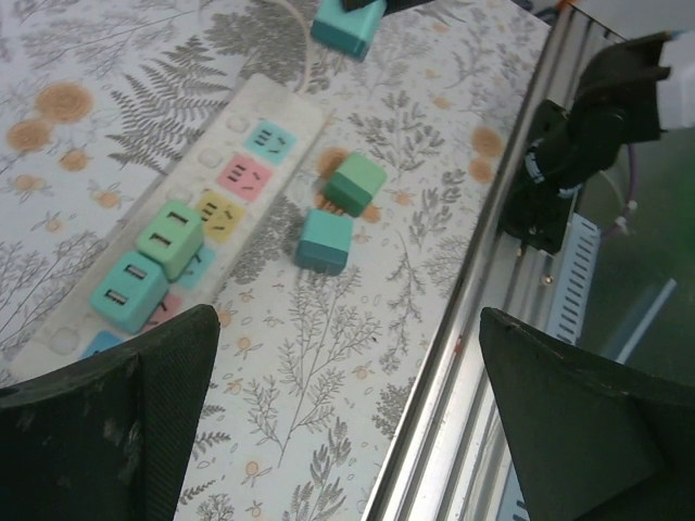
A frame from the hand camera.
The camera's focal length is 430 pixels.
**Question:** If this image were spun half a turn, would the gripper appear right of the white power strip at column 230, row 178?
(A) no
(B) yes
**Answer:** (A)

**Question:** Should I advise someone starting from the blue-green cube plug at column 134, row 288 to search to the left in the image for the teal plug at column 343, row 32?
(A) no
(B) yes
**Answer:** (A)

**Question:** If a flashlight at the teal plug at column 343, row 32 were aimed straight at the white power strip, which way across the photo would its beam point, right or left?
(A) right
(B) left
**Answer:** (B)

**Question:** In the camera image, if the gripper moves a little to the left, is it moving toward or away from the blue-green cube plug at column 134, row 288?
(A) toward
(B) away from
**Answer:** (A)

